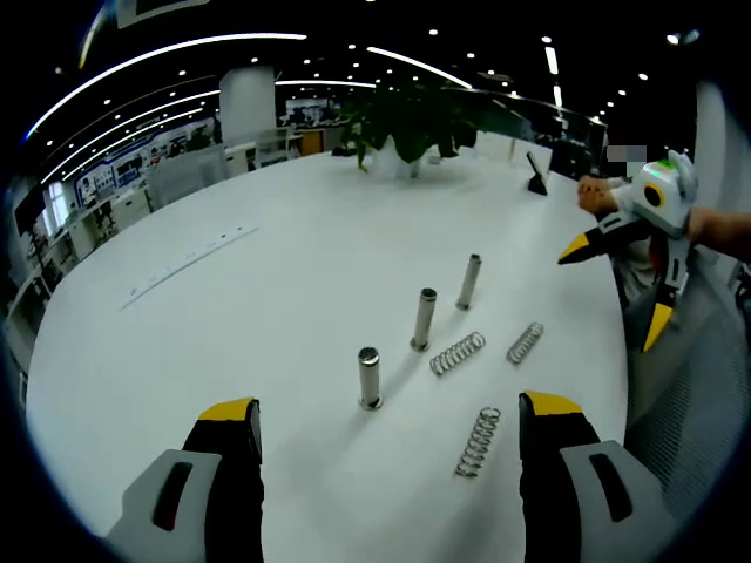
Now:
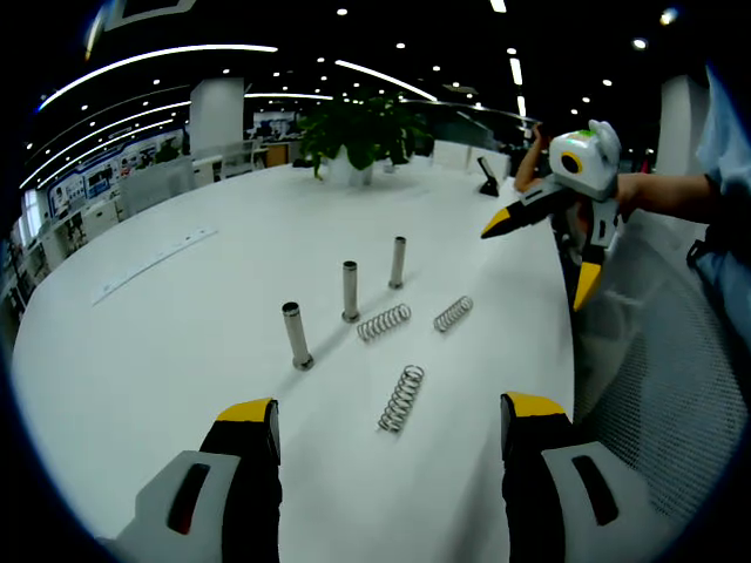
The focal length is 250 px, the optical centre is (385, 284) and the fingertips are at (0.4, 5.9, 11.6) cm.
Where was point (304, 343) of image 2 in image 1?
[377, 386]
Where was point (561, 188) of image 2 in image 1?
[638, 218]
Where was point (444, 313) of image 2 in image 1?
[516, 343]
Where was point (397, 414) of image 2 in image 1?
[475, 458]
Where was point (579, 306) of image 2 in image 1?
[648, 347]
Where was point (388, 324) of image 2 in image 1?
[462, 356]
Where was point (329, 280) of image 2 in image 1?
[382, 294]
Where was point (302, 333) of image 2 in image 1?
[376, 380]
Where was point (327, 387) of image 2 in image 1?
[400, 429]
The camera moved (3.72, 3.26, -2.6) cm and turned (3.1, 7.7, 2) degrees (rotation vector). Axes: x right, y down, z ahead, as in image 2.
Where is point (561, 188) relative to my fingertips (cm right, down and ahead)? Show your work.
In image 1: (638, 218)
Lens distortion: too large to triangulate
Depth by eye ≈ 20.5 cm
Right of the camera ≈ 18.9 cm
Down from the camera ≈ -10.3 cm
Offset = (right, down, depth) - fingertips = (18.9, -10.3, 20.5) - (0.4, 5.9, 11.6) = (18.5, -16.2, 8.9) cm
Would the fingertips close on that exact spot? no
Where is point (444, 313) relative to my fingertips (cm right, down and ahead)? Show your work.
In image 1: (516, 343)
Lens distortion: too large to triangulate
Depth by eye ≈ 23.6 cm
Right of the camera ≈ 5.6 cm
Down from the camera ≈ 2.9 cm
Offset = (right, down, depth) - fingertips = (5.6, 2.9, 23.6) - (0.4, 5.9, 11.6) = (5.2, -3.0, 12.0) cm
Would the fingertips close on that exact spot? no
